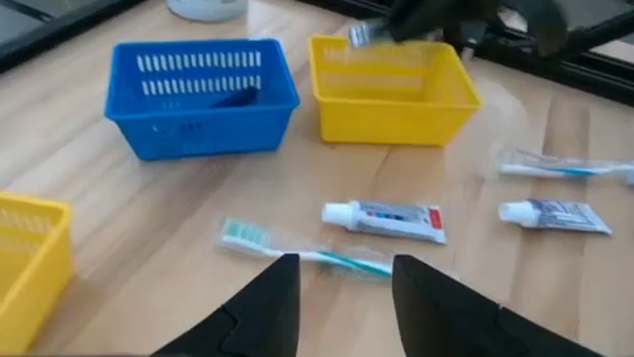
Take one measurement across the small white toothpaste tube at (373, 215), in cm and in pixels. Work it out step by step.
Physical span: about 9.9 cm
Opposite edges: (324, 209), (442, 225)
Apparent span = sqrt((442 - 324)^2 + (225 - 209)^2) = 119 px
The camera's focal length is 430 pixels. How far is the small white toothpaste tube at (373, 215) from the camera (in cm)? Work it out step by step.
Depth = focal length * physical span / apparent span = 430 * 9.9 / 119 = 35.8 cm
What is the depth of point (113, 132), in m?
0.39
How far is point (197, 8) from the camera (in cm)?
53.1
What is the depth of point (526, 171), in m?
0.41
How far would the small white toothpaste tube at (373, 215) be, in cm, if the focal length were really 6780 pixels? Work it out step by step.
Depth = focal length * physical span / apparent span = 6780 * 9.9 / 119 = 564.1 cm
